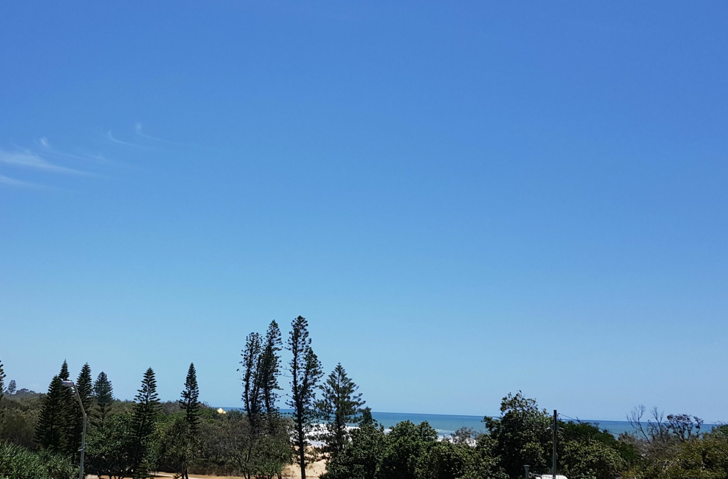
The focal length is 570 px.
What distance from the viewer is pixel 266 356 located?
56.6m

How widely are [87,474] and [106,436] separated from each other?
7.24m

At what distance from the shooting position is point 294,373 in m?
51.3

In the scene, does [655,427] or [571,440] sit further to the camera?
[655,427]

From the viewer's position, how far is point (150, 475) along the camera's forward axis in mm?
47194

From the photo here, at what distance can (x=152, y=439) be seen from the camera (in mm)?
48646

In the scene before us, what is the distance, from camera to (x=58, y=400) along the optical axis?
5030cm

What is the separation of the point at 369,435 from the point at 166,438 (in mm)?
24164

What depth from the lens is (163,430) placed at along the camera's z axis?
172ft

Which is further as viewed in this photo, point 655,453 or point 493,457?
point 655,453

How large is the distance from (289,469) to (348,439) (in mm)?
18020

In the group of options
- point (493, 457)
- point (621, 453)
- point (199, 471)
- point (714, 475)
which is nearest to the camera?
point (714, 475)

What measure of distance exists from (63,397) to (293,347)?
827 inches

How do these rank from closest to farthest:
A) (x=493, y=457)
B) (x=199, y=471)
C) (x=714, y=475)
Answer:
(x=714, y=475), (x=493, y=457), (x=199, y=471)

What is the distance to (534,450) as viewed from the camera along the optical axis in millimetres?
26208

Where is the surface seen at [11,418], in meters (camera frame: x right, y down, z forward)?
(-35.81, 18.21, 57.85)

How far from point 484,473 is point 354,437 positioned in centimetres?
1214

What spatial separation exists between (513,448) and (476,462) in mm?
2238

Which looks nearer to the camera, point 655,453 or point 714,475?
point 714,475

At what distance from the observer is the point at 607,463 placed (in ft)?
84.4

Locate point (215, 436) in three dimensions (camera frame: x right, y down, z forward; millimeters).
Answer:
(-12565, 16650, 48201)

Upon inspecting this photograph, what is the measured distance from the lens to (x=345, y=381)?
2060 inches

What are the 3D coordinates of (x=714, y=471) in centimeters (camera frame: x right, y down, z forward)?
(1122, 744, 1846)
